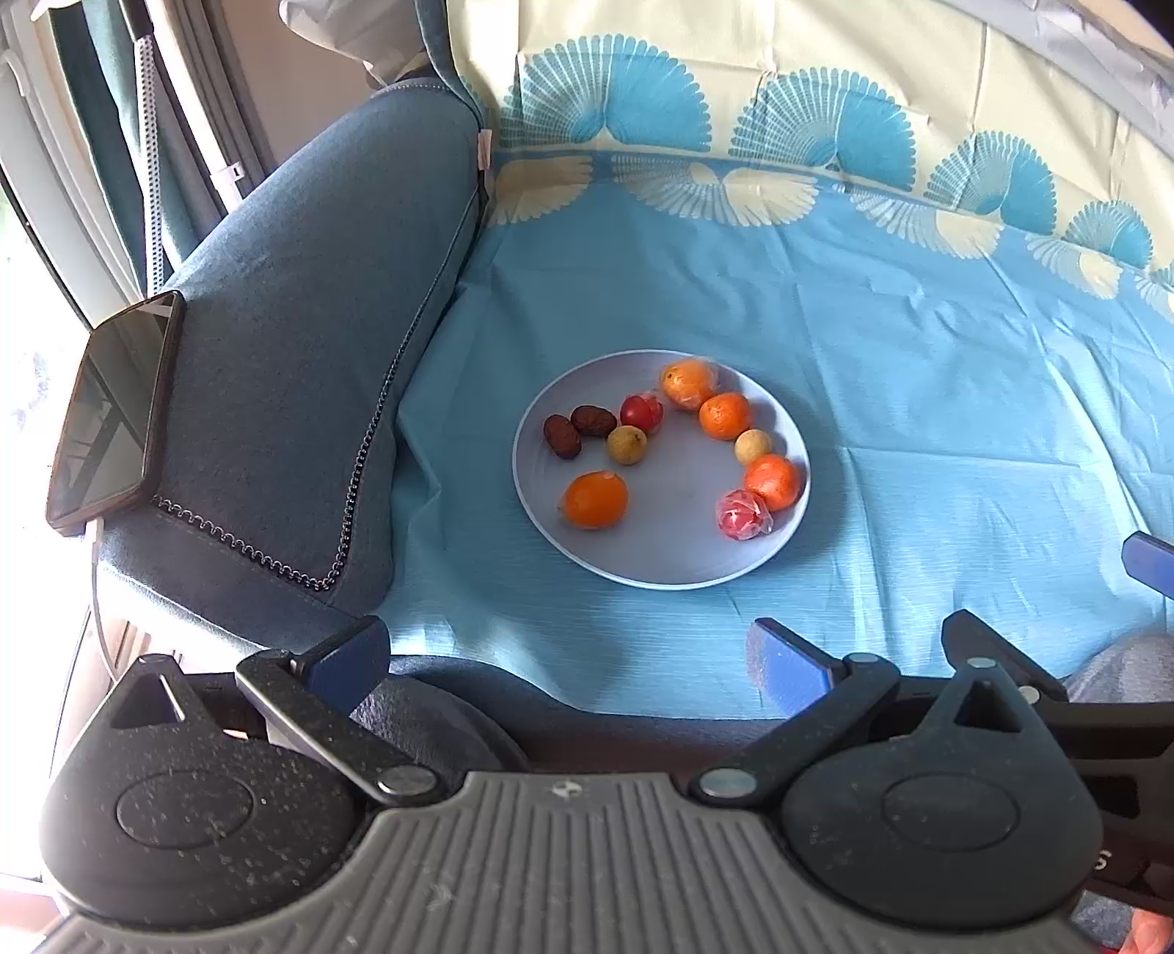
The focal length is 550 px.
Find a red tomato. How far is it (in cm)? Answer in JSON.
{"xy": [743, 514], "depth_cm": 31.6}
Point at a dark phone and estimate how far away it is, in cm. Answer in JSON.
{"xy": [108, 461], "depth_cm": 19.2}
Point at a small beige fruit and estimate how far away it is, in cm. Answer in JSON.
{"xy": [625, 442], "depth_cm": 35.8}
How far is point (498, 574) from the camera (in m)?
0.326
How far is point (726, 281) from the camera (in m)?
0.494
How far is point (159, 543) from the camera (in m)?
0.196
